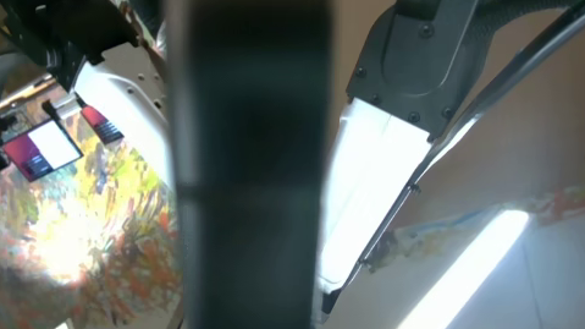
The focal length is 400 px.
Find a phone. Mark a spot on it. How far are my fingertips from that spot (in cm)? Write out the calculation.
Where the fingertips would meet: pixel (258, 308), depth ≈ 9.5 cm
Phone: pixel (43, 149), depth ≈ 225.7 cm
Forward = object depth − fingertip depth = 225.7 − 9.5 = 216.2 cm
Right of the fingertips ≈ -125.2 cm
Down from the fingertips ≈ -13.5 cm
Distance = √(forward² + right² + down²) = √(216.2² + (-125.2)² + (-13.5)²) = 250.2 cm
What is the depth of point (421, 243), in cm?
247.8
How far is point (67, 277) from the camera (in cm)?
326.3
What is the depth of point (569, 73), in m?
0.749
